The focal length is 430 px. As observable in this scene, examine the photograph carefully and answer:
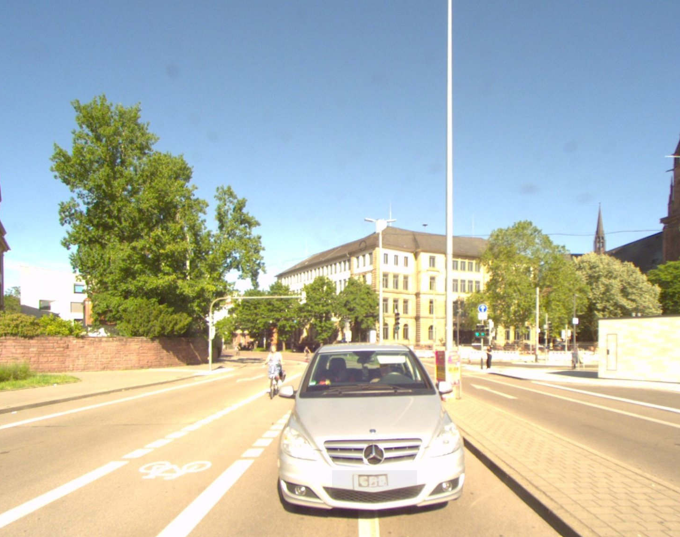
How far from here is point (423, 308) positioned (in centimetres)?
7923

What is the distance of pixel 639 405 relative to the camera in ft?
37.8

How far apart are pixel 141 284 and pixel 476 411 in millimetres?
28377

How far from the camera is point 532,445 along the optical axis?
6.01 meters

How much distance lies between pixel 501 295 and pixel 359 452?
2806 inches

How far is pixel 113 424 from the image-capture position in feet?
31.6

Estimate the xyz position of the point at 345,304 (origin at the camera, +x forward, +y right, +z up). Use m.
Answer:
(69.00, 1.02, -5.95)

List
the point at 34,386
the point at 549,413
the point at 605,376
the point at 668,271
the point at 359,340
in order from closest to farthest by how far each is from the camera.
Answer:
1. the point at 549,413
2. the point at 34,386
3. the point at 605,376
4. the point at 359,340
5. the point at 668,271

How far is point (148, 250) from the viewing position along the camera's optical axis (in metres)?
32.6

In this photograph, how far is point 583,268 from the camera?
224ft

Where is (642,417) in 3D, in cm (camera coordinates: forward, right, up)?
(952, 726, -352)

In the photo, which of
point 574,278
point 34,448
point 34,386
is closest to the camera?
point 34,448

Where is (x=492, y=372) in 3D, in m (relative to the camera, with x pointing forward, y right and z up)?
(26.13, 9.75, -6.54)

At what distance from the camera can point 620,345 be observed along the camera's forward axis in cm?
1856

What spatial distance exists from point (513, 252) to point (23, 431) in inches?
2598

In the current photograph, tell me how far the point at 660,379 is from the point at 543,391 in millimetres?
6397

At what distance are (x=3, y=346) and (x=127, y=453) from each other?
22.1m

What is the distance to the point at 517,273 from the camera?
6248cm

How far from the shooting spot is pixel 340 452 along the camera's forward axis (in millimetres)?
3368

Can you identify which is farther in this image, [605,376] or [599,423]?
[605,376]

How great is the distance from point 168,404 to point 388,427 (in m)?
11.2

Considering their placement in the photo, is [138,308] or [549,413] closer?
[549,413]

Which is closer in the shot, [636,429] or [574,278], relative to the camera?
[636,429]
